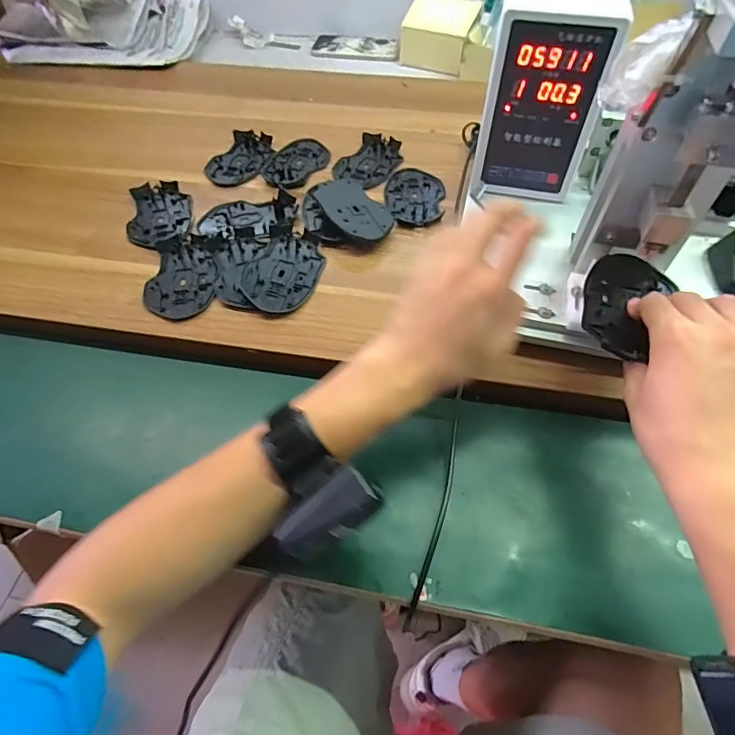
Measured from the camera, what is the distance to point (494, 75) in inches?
16.88

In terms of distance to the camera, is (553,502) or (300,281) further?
(300,281)

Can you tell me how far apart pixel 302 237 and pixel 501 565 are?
379 mm

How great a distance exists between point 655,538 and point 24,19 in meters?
1.28

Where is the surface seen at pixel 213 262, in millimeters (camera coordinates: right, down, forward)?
(-169, -115, 496)

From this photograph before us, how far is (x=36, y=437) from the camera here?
0.41 meters

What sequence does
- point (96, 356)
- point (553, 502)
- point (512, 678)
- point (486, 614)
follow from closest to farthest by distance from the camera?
1. point (486, 614)
2. point (553, 502)
3. point (96, 356)
4. point (512, 678)

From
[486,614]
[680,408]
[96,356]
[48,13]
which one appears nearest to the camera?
[680,408]

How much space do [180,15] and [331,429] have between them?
3.223ft

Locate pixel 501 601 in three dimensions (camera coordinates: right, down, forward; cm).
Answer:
(9.7, 16.8, 33.4)

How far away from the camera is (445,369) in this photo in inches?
12.45

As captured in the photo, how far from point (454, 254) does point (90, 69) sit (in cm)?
82.8

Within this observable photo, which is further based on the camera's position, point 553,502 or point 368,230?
point 368,230

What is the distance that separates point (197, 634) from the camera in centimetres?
88.9

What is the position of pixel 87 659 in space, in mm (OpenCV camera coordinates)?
(-148, 154, 247)

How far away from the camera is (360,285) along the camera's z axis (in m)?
0.49

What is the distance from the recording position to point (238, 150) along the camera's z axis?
62.4cm

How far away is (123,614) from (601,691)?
0.46 m

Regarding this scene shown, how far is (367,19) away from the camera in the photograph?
101.9 cm

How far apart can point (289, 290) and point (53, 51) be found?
30.21 inches

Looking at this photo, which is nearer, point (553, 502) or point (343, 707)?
point (553, 502)

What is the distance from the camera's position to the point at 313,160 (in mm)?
612

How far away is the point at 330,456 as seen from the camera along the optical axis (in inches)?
12.06
